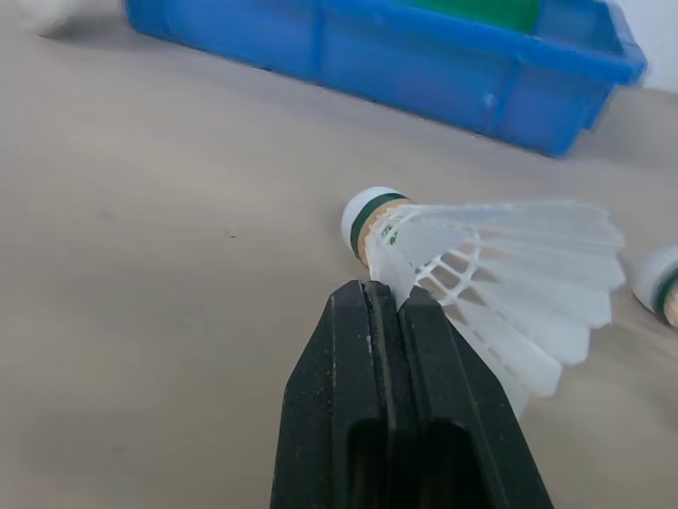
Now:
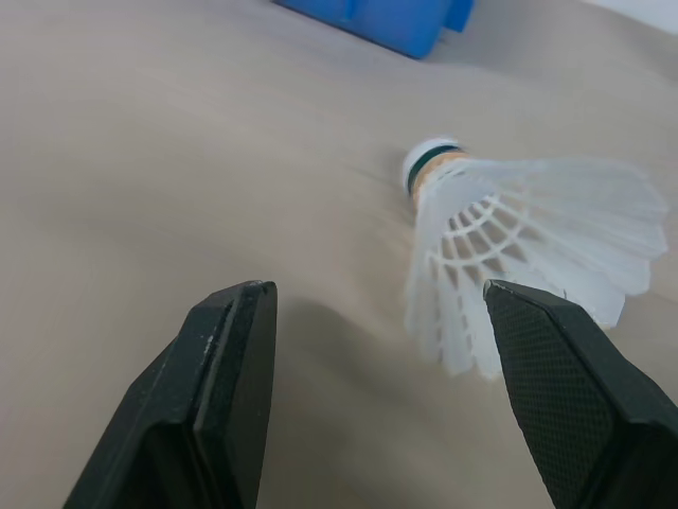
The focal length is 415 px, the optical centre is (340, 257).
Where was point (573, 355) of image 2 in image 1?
on the gripper
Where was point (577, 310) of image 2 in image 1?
on the gripper
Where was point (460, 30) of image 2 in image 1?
[589, 129]
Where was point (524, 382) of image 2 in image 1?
on the gripper
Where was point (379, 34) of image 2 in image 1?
[520, 137]
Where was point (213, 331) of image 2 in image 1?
on the gripper
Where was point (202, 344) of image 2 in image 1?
on the gripper
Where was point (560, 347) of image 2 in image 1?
on the gripper
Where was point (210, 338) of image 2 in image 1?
on the gripper
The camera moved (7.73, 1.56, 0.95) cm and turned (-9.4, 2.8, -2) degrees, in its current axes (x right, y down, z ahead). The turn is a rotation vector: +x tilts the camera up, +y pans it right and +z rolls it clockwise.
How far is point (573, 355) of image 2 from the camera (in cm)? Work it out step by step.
Same point in image 1: it moves with the camera, so can't triangulate
Depth by eye ≈ 6.5 cm
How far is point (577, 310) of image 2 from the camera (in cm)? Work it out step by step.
Same point in image 1: it moves with the camera, so can't triangulate
Depth by eye ≈ 7.6 cm
